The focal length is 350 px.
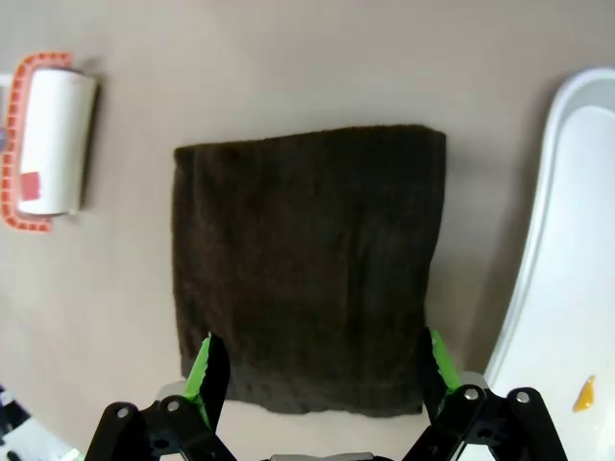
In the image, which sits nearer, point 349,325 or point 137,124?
point 349,325

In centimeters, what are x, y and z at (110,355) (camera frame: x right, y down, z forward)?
(-17.3, 10.5, 26.2)

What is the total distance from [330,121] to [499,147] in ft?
0.305

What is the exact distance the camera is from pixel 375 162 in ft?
0.568

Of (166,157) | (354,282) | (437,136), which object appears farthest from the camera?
(166,157)

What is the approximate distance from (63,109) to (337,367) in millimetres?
253

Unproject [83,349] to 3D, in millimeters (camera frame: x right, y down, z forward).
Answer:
(-213, 107, 273)

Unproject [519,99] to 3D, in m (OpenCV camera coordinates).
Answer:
(0.114, -0.074, 0.154)

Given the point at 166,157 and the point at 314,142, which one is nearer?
the point at 314,142

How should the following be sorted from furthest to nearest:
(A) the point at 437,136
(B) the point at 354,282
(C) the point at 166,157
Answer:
(C) the point at 166,157 > (B) the point at 354,282 > (A) the point at 437,136

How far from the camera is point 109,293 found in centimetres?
25.0

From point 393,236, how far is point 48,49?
1.209 feet

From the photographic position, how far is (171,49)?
0.207 m

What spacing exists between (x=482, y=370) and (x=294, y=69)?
0.677ft

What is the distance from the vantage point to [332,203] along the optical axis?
18.3 cm

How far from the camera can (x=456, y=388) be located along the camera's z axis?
89 millimetres

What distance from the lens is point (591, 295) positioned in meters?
0.152

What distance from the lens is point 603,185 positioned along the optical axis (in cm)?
14.3

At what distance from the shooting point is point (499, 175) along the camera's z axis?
0.536ft

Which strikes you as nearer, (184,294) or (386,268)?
(386,268)

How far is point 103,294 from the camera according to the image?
0.253 meters

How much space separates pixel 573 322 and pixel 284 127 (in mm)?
204

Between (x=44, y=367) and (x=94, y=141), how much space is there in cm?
27.7
